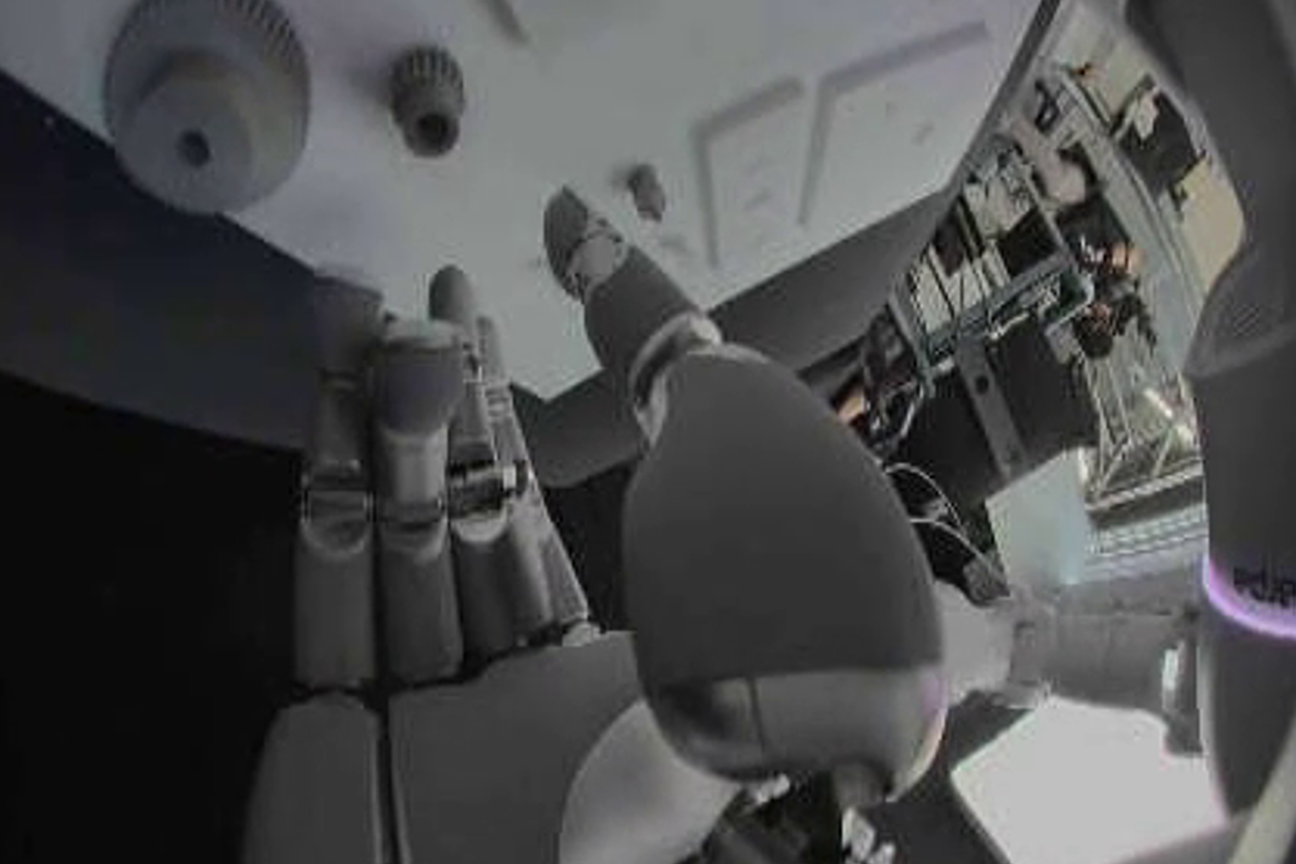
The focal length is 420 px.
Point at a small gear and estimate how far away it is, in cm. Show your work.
Position in the image: (430, 97)
Endpoints: (427, 48), (427, 156)
Span in pixels = 156 - 48 = 108 px
Actual span ~ 2.6 cm
Depth = focal length * actual span / span in pixels = 420 * 2.6 / 108 = 10.1 cm
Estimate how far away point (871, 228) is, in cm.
30.3
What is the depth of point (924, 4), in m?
0.116
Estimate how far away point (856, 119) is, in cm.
17.1
